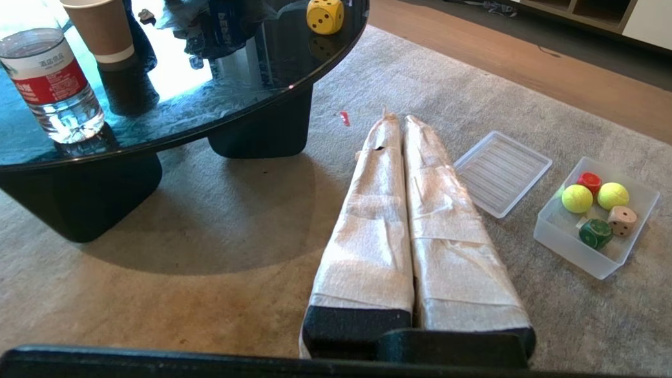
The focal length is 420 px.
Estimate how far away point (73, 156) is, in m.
0.484
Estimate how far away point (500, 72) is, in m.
1.461
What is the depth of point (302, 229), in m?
0.956
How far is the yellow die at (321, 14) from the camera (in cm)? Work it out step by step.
True span ≈ 6.1 cm
Edges: (306, 14), (343, 14)
Span in pixels = 343 - 306 = 37 px
Depth = focal length · true span / span in pixels = 420 · 6.1 / 37 = 69.2 cm
